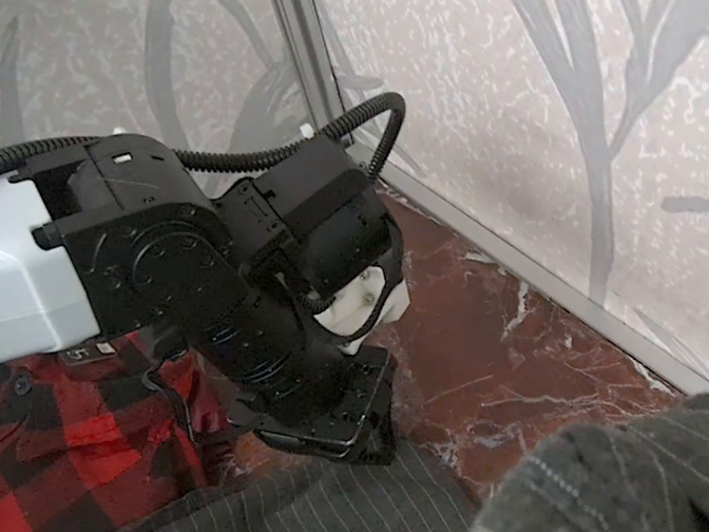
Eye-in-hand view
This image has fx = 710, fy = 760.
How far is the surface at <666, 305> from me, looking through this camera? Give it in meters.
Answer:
It's 0.547m away.
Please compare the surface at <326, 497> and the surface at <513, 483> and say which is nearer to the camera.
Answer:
Going with the surface at <513, 483>.
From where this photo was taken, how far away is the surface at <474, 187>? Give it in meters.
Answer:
The depth is 0.707m.
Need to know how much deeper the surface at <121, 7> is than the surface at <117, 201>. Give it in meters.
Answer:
Just about 0.382m.
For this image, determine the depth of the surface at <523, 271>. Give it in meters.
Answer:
Looks like 0.652m.
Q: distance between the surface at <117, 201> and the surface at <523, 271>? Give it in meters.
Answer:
Close to 0.408m.
